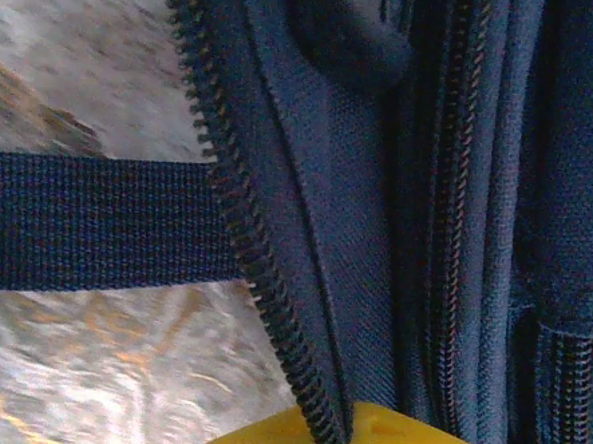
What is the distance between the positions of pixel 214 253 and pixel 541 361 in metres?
0.076

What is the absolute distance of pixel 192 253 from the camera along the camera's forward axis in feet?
0.381

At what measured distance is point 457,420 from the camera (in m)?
0.105

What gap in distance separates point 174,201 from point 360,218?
40 millimetres

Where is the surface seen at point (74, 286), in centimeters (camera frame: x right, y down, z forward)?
(-4.4, 1.3, 10.6)

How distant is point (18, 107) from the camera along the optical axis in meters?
0.096

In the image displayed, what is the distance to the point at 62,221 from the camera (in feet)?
0.336

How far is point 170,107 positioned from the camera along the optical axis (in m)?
0.111

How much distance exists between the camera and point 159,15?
105 millimetres

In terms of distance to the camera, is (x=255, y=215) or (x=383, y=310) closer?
(x=255, y=215)

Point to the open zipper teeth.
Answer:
(248, 209)

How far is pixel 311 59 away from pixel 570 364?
0.272ft

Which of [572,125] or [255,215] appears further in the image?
[572,125]

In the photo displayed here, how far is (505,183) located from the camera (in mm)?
95

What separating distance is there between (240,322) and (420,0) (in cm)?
8.5

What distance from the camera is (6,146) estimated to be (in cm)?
9.7

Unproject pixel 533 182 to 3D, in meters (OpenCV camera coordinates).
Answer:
(0.049, -0.008, 0.107)
